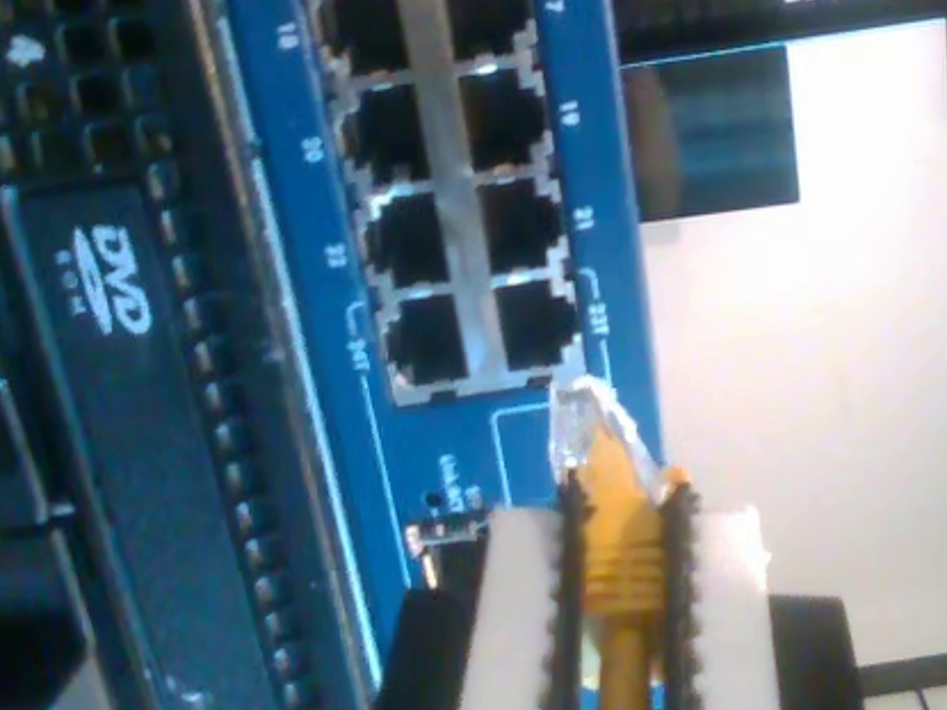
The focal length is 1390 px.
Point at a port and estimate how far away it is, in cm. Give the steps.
Location: (523, 220)
Endpoints: (516, 182), (530, 266)
Size in pixels = √((530 − 516)² + (266 − 182)²) = 85 px
Real size ≈ 1.1 cm
Depth = focal length × real size / size in pixels = 1390 × 1.1 / 85 = 18.0 cm
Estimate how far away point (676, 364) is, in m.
3.34
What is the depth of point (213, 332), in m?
0.17
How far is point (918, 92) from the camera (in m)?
3.03
